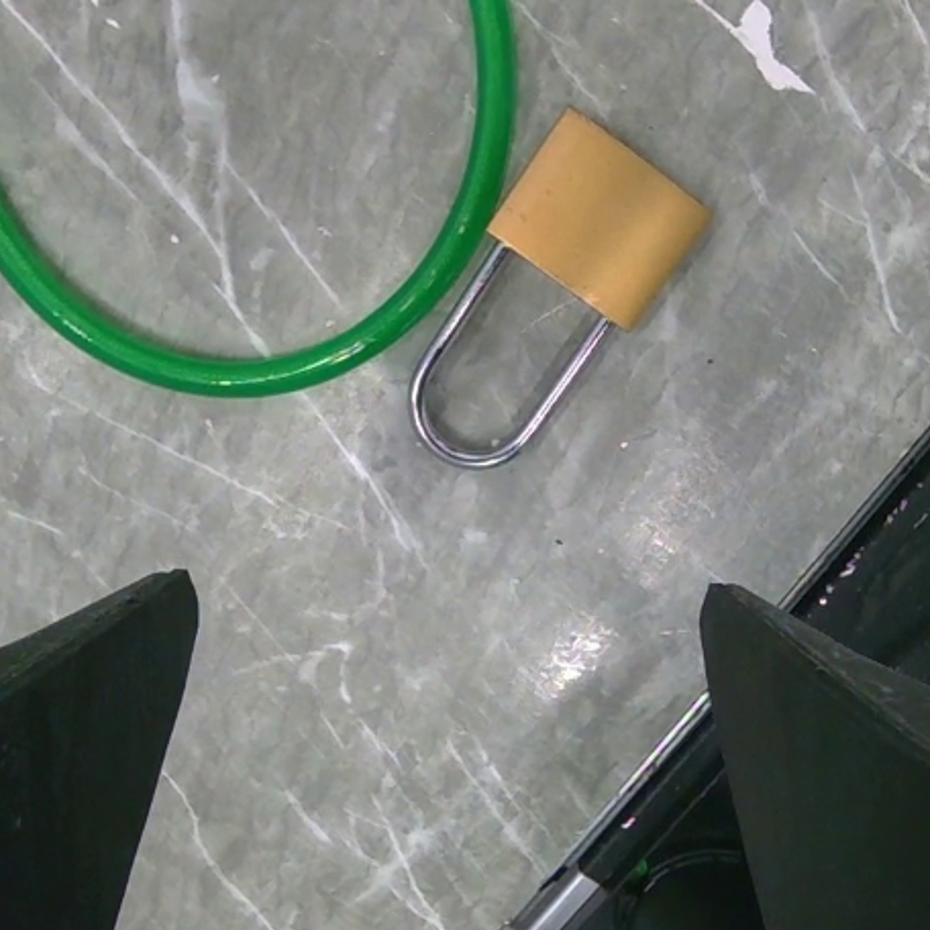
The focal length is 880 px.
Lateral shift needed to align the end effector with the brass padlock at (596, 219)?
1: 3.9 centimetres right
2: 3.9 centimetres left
1
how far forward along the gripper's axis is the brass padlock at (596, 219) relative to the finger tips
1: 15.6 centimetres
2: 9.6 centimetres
1
